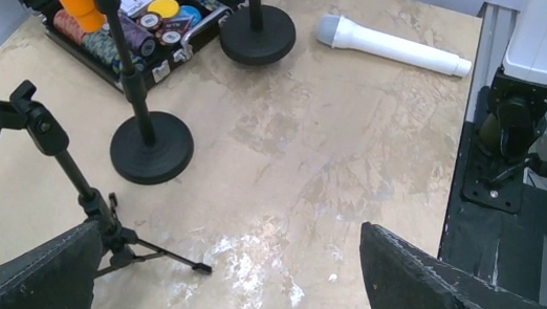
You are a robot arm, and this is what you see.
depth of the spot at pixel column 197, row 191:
569 mm.
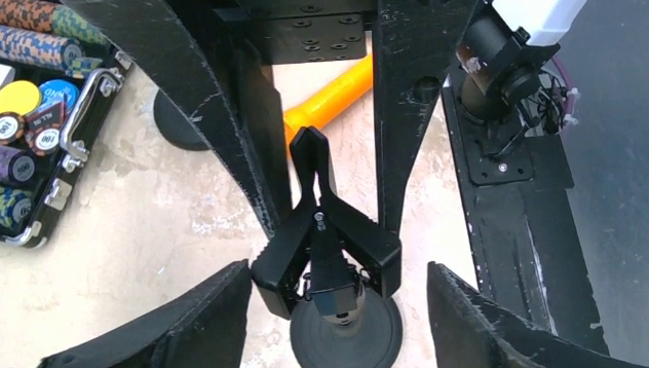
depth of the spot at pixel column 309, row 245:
153 mm.
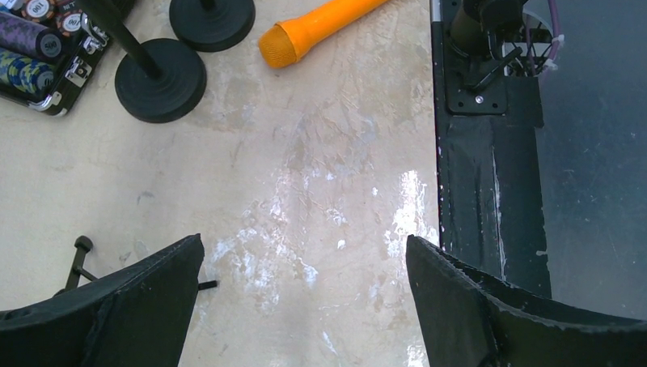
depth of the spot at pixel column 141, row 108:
407 mm.
